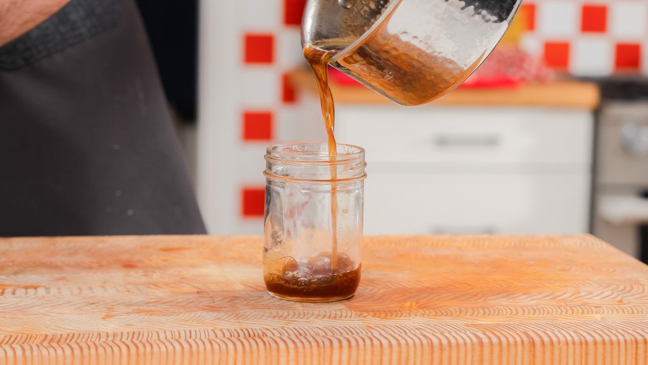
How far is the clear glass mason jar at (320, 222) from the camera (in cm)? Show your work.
Edge pixels: (315, 143), (312, 302)
Actual size ≈ 19.5 cm
Apparent size = √((315 - 312)² + (302 - 143)²) = 159 px
Focal length ≈ 1820 px
Depth = focal length · actual size / apparent size = 1820 · 19.5 / 159 = 223.2 cm
